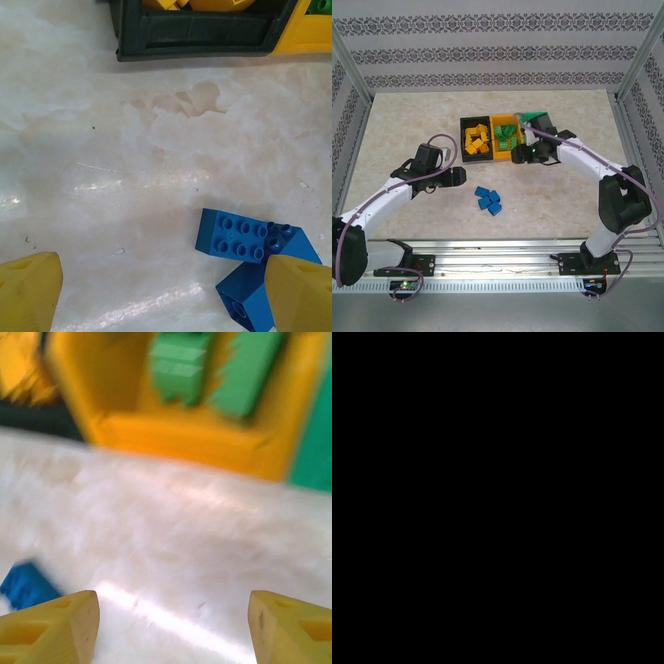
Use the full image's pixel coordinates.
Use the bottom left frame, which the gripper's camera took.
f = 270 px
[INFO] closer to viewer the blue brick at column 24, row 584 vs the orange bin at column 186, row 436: The orange bin
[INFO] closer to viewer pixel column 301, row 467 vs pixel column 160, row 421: Pixel column 301, row 467
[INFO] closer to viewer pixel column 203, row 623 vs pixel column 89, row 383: Pixel column 89, row 383
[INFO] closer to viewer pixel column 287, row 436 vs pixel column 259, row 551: Pixel column 287, row 436
